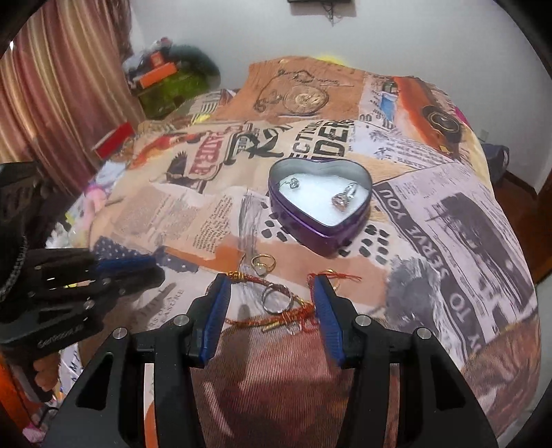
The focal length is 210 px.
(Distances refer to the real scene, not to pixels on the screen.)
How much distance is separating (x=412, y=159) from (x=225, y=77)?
67.31 inches

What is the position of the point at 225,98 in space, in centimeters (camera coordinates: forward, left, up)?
(90.7, 21.7, 64.7)

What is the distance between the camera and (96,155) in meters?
0.845

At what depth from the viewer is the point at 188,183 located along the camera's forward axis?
0.269 m

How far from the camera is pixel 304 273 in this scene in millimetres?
160

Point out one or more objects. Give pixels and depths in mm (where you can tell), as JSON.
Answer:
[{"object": "tin", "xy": [311, 227], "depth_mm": 160}, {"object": "gold ring", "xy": [263, 264]}, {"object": "silver ring", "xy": [274, 300]}, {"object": "cord bracelet", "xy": [276, 319]}]

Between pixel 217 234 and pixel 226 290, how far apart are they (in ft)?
0.287

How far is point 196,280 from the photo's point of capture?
16.4 centimetres

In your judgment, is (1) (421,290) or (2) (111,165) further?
(2) (111,165)

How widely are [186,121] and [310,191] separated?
984 millimetres

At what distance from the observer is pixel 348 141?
0.861 ft

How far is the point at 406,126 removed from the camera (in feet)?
1.381

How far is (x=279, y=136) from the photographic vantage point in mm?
287

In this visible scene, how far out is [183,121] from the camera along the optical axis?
3.013ft

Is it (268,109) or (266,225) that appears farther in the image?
(268,109)

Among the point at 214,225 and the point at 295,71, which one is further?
the point at 295,71

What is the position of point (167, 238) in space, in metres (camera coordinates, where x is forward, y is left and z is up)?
(0.195, 0.100, -0.011)

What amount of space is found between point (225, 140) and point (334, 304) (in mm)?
314
